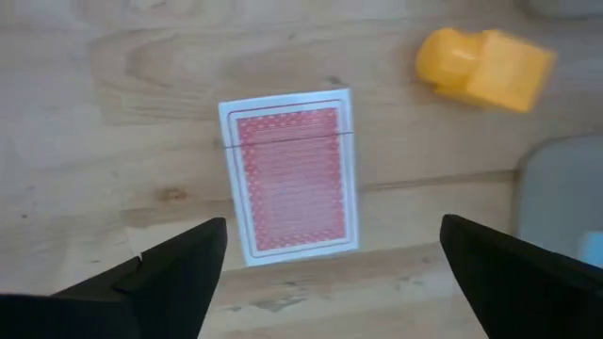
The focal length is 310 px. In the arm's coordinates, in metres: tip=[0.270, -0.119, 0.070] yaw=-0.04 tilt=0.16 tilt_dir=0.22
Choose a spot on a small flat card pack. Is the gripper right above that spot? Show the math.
Small flat card pack: at (291, 174)
Going straight down, the gripper lands at: (301, 165)
Error right in the picture ≈ -0.007 m
Error up in the picture ≈ -0.005 m
Picture right, in the arm's axes = (cos(yaw), sin(yaw)) = (cos(-0.04), sin(-0.04)) = (0.999, -0.040)
Picture up, in the arm's axes = (-sin(yaw), cos(yaw)) = (0.040, 0.999)
Move = error right · picture right + error up · picture up = -0.007 · (0.999, -0.040) + (-0.005) · (0.040, 0.999) = (-0.007, -0.005) m
Target = tip + move = (0.270, -0.119) + (-0.007, -0.005) = (0.263, -0.124) m
Distance to move = √((-0.007)² + (-0.005)²) = 0.009 m
Lined up (within 0.02 m)? 0.009 < 0.02, so yes
